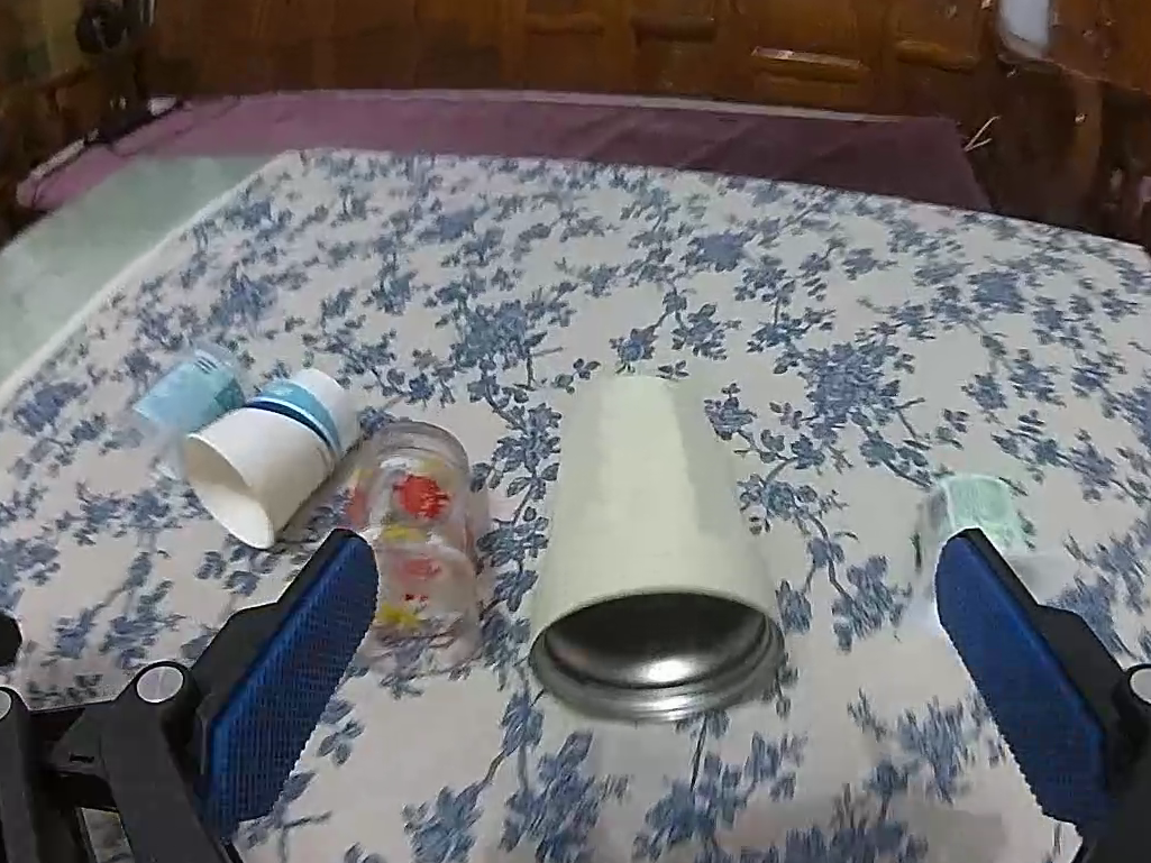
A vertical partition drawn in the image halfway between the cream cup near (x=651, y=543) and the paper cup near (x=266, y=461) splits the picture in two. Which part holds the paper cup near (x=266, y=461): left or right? left
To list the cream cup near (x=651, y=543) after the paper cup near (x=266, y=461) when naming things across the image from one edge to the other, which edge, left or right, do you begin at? left
